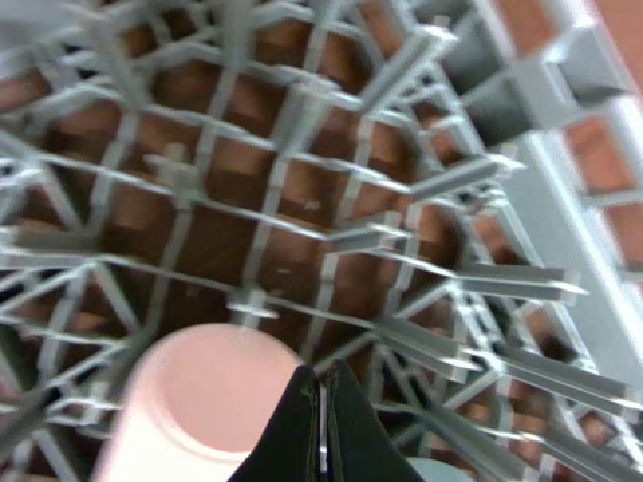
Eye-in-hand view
By my estimate, pixel x=409, y=255 is 227 millimeters from the camera.
The distance from the camera to pixel x=391, y=322 comes out to 214 millimeters.
Comparing pixel x=288, y=367 with pixel x=529, y=27, the nearer to the camera is pixel x=288, y=367.
Along the camera's viewing axis, pixel x=59, y=70 is 201 millimeters out.
Measured from the camera, pixel x=19, y=279 is 192 millimeters away.
The range from the camera to pixel x=355, y=264 is 234 millimeters.
Between pixel x=288, y=367 and pixel x=19, y=279, the distance is 135 millimeters.
